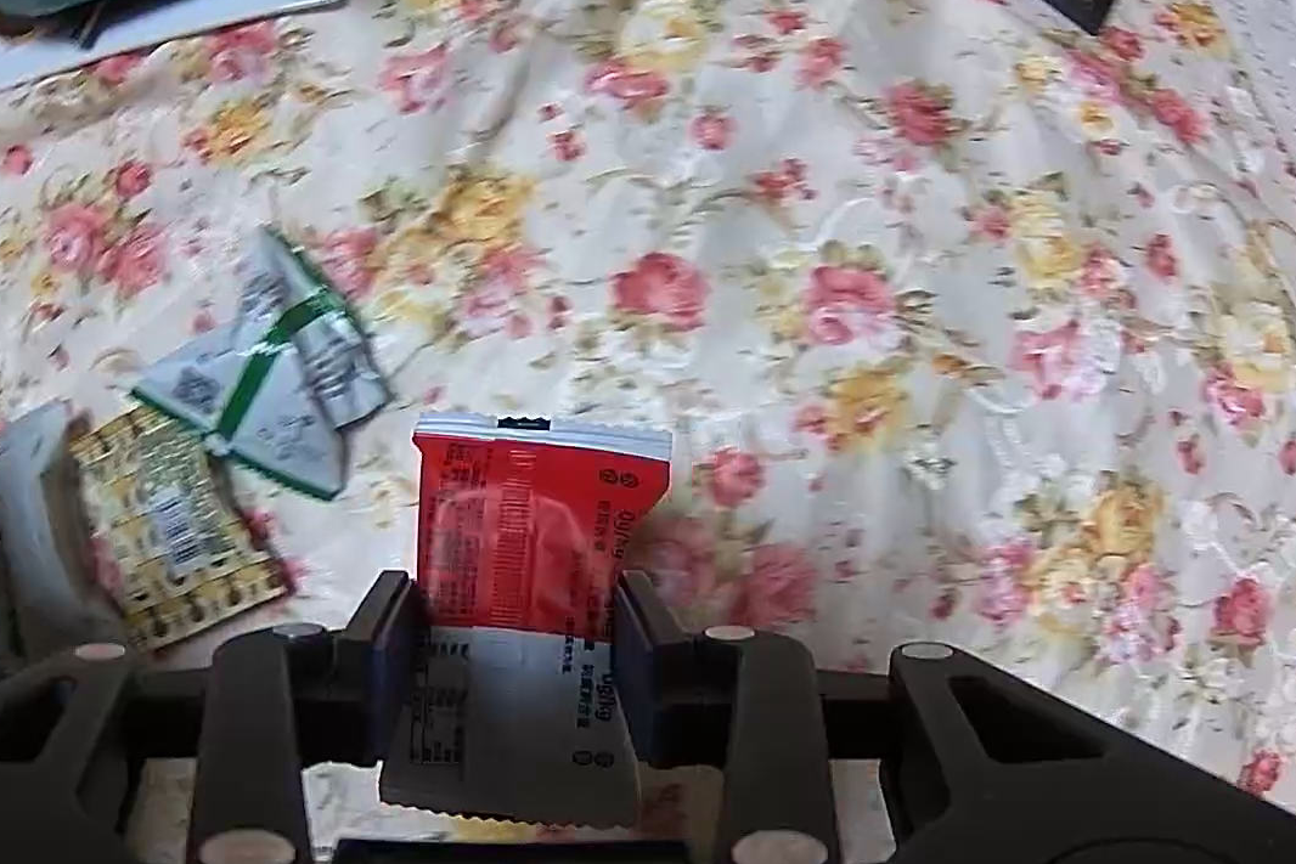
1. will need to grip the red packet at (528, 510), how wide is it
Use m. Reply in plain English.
Edge to edge, the red packet at (528, 510) spans 0.033 metres.
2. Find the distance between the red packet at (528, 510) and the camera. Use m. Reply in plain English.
The red packet at (528, 510) lies at roughly 0.139 metres from the camera.
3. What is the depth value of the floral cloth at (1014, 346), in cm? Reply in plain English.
From the viewpoint of this photo, the floral cloth at (1014, 346) is 23.7 centimetres away.
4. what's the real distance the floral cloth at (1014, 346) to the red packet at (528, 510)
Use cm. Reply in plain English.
The direct distance between the floral cloth at (1014, 346) and the red packet at (528, 510) works out to 17.5 centimetres.
